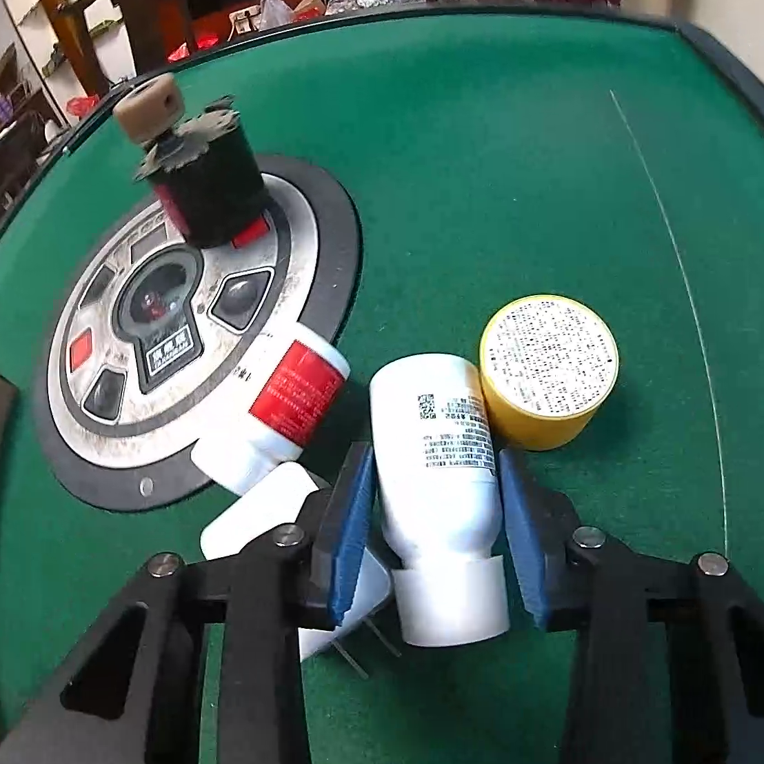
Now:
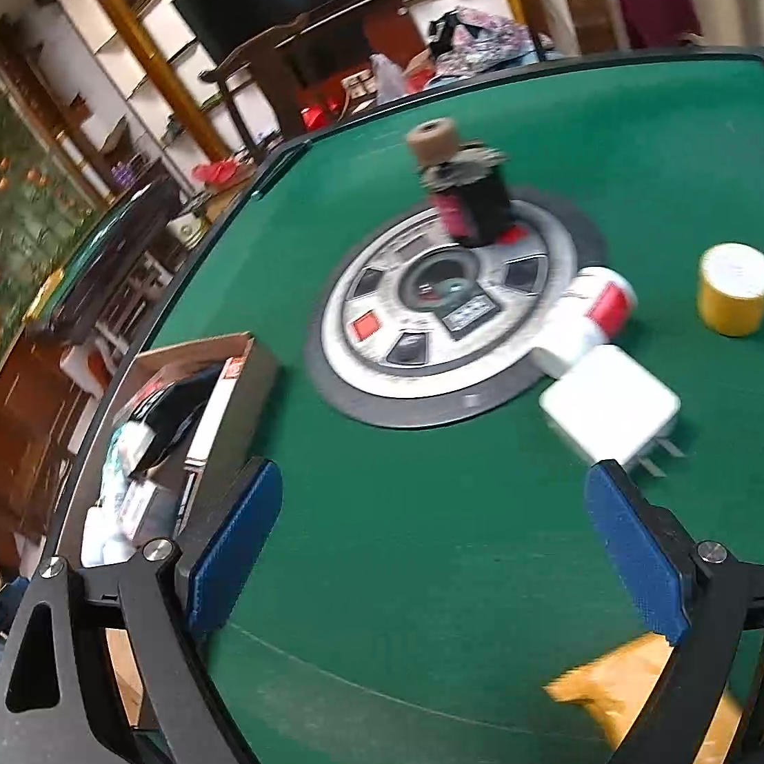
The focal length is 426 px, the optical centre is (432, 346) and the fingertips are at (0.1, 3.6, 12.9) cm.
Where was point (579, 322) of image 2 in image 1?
[243, 421]
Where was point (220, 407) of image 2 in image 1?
out of view
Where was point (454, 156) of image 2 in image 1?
[179, 126]
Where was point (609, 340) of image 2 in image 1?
[293, 453]
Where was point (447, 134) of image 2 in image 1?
[157, 98]
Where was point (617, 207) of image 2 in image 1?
[415, 191]
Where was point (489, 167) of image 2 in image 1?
[209, 142]
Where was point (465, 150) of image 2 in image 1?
[203, 115]
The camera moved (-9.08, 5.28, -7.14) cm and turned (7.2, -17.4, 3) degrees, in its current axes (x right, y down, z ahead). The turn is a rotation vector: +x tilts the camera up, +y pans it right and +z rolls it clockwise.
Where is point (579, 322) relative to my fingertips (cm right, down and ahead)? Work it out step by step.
Match in image 1: (243, 421)
Lens distortion: too large to triangulate
Depth by eye ~ 19.8 cm
Right of the camera ~ 7.1 cm
Down from the camera ~ -1.2 cm
From the fingertips = (right, down, depth) - fingertips = (7.1, -1.2, 19.8) - (0.1, 3.6, 12.9) = (7.0, -4.8, 6.9) cm
If I closed now, would that point be between the fingertips? no
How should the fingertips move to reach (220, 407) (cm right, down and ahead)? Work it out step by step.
Match in image 1: out of view, so can't triangulate
Depth by eye ~ 27.0 cm
Right of the camera ~ -14.8 cm
Down from the camera ~ 4.2 cm
From the fingertips = (right, down, depth) - fingertips = (-14.8, 4.2, 27.0) - (0.1, 3.6, 12.9) = (-14.9, 0.6, 14.1) cm
If I closed now, would that point be between the fingertips? no
